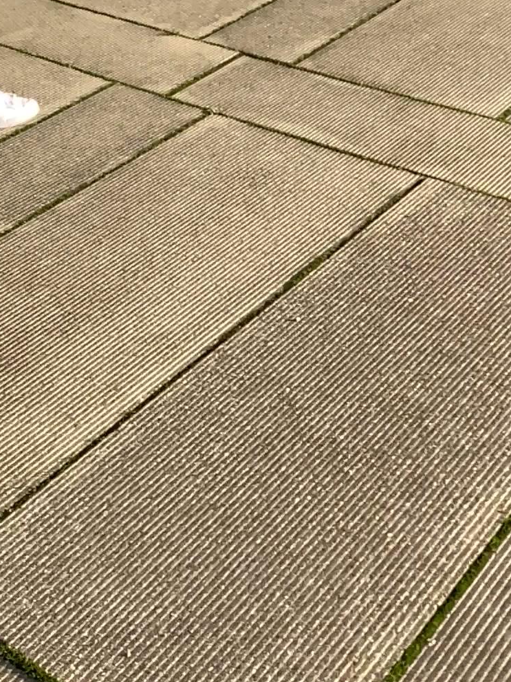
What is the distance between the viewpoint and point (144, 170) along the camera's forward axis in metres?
3.00

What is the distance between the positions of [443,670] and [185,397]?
79cm

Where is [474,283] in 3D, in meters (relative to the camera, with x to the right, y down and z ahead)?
(0.50, -0.13, 2.48)

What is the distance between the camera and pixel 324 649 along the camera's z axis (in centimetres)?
171

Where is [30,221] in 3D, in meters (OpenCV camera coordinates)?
(-0.58, -0.31, 2.80)

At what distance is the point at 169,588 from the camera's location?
1817 millimetres

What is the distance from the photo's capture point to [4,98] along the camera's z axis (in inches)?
132

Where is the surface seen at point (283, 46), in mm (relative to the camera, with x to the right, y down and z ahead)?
(93, -987, 3628)

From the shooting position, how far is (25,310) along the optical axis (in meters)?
2.49

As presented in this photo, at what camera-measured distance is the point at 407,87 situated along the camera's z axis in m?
3.33

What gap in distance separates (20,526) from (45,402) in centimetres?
34

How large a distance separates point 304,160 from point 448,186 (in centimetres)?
41

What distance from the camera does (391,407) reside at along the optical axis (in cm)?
215

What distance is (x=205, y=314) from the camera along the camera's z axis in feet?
8.00

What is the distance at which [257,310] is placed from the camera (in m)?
2.44
